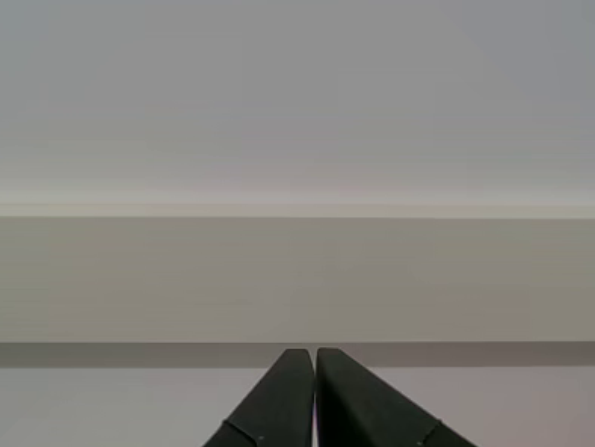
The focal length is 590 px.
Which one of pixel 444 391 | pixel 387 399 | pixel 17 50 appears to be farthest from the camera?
pixel 444 391

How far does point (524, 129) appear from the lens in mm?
466

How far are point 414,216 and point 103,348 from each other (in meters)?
0.283

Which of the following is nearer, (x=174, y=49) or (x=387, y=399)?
(x=387, y=399)

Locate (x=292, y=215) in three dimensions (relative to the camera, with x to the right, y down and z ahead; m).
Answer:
(-0.005, -0.006, 0.448)

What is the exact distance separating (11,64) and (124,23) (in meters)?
0.086

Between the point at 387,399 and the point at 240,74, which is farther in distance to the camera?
the point at 240,74

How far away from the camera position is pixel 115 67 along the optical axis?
420 mm

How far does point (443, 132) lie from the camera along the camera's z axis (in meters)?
0.460

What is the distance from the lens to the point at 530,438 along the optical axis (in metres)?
0.569

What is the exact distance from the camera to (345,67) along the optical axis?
438 mm

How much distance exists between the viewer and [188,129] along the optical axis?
1.436 feet

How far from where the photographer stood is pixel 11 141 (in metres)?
0.425

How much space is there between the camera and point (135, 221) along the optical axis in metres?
0.435

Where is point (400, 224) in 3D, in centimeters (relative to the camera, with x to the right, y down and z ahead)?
(7.8, 0.1, 45.8)

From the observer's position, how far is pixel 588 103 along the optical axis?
1.527 feet

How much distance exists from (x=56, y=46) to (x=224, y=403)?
1.064 feet

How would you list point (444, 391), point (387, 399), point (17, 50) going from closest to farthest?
point (387, 399), point (17, 50), point (444, 391)

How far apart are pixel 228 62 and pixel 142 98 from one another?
67mm

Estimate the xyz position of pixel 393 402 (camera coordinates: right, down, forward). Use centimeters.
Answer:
(1.3, 2.5, 8.1)

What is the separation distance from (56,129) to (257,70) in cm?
15.3

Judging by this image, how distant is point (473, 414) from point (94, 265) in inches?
14.62
